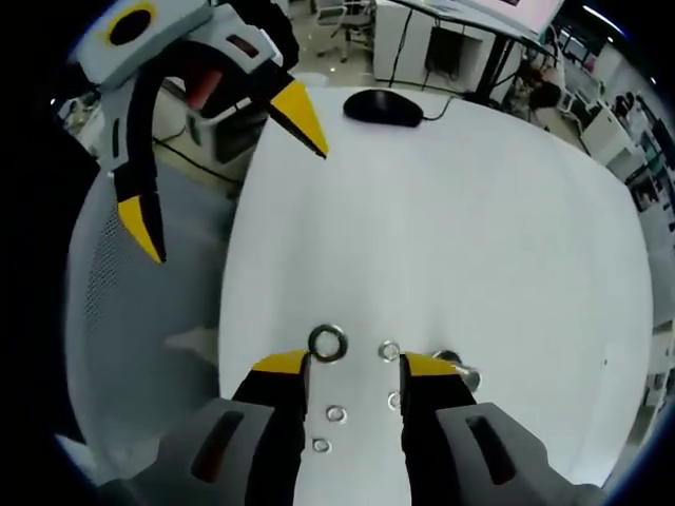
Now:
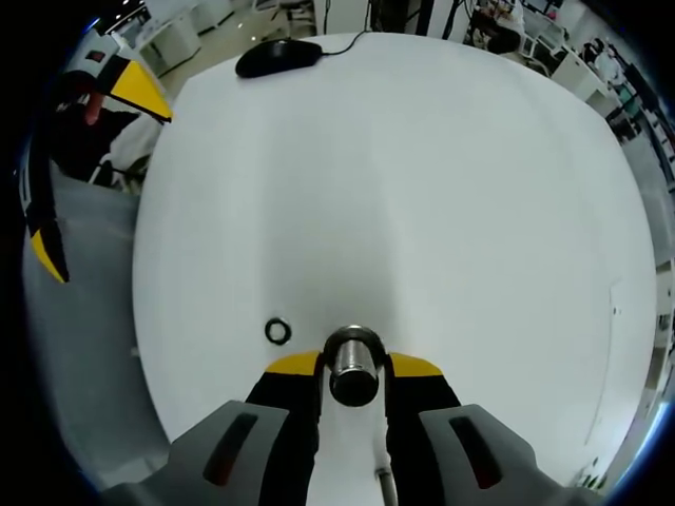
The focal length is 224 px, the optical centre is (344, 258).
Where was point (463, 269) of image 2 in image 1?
[509, 319]
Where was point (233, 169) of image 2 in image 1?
[357, 212]
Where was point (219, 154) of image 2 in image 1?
[340, 193]
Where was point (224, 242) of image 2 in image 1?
[349, 276]
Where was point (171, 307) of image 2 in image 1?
[279, 321]
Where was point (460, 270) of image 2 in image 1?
[507, 320]
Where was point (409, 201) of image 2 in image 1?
[484, 269]
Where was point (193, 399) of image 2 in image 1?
hidden
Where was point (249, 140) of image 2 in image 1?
[369, 189]
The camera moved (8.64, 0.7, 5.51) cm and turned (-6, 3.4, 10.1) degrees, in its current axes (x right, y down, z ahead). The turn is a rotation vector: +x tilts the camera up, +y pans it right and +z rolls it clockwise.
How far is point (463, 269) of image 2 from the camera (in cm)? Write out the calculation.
Same point in image 1: (509, 319)
Lens distortion: too large to triangulate
Estimated depth ≈ 14.6 cm
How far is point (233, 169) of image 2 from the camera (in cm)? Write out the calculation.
Same point in image 1: (357, 212)
Lens distortion: too large to triangulate
Estimated depth ≈ 16.8 cm
